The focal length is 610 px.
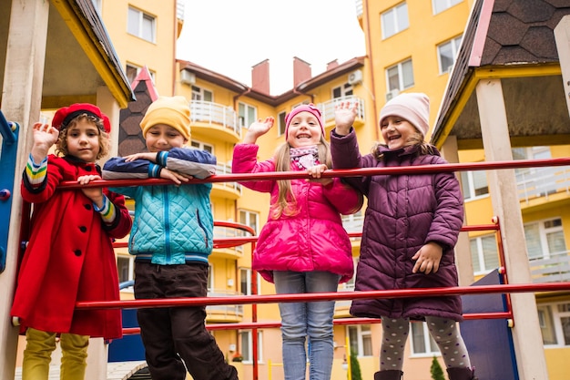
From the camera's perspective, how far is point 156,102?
139 inches

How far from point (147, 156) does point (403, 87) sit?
71.7 ft

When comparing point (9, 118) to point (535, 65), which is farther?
point (535, 65)

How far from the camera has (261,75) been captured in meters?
32.0

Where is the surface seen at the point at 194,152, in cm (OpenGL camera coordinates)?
(-47, 20, -319)

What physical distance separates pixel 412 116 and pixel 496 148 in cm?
142

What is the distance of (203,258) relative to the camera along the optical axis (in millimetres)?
3268

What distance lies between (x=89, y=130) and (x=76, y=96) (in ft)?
6.34

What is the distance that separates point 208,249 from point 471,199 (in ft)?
64.5

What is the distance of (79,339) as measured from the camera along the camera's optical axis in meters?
3.27

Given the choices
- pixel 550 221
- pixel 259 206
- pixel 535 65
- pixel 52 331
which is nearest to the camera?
pixel 52 331

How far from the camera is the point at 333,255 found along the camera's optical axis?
3330 mm

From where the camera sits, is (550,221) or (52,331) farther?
(550,221)

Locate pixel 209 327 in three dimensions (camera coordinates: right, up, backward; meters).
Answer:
(-0.51, -0.94, -4.15)

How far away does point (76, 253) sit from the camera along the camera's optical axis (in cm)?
310

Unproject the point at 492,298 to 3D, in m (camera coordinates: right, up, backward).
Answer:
(1.63, -0.85, -4.80)

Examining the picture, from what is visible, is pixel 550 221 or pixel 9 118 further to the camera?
pixel 550 221

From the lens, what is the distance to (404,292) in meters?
2.82

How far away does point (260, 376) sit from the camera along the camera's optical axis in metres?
25.3

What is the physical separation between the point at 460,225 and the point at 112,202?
192 centimetres

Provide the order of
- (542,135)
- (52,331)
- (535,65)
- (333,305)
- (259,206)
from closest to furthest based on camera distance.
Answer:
(52,331)
(333,305)
(535,65)
(542,135)
(259,206)

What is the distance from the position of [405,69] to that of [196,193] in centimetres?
2198

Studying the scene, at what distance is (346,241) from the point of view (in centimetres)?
348
